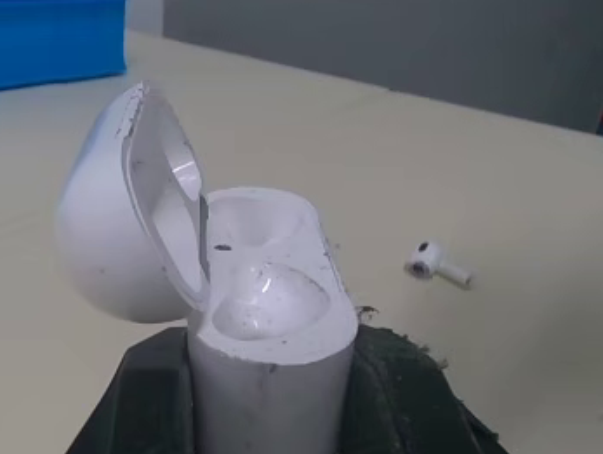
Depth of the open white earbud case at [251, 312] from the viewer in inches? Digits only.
3
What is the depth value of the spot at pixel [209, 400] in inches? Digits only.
3
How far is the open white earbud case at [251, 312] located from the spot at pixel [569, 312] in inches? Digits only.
11
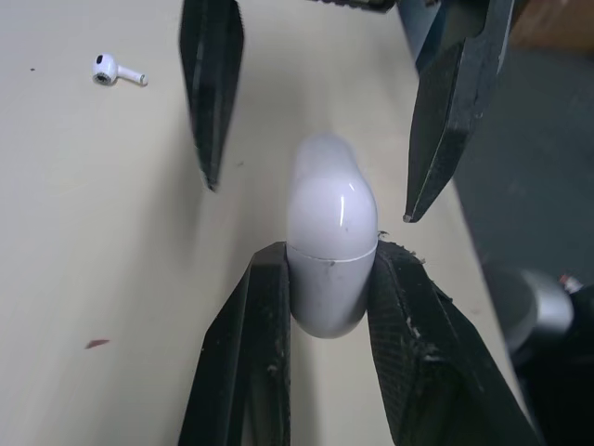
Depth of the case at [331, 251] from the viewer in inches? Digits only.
3
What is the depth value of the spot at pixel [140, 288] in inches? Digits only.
6
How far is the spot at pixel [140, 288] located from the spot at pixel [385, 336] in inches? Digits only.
5
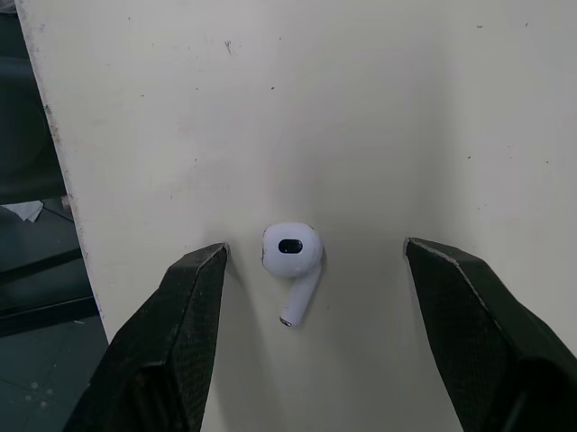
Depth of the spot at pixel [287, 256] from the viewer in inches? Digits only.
4
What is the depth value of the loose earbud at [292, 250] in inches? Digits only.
4
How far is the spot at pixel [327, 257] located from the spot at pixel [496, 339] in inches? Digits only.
2
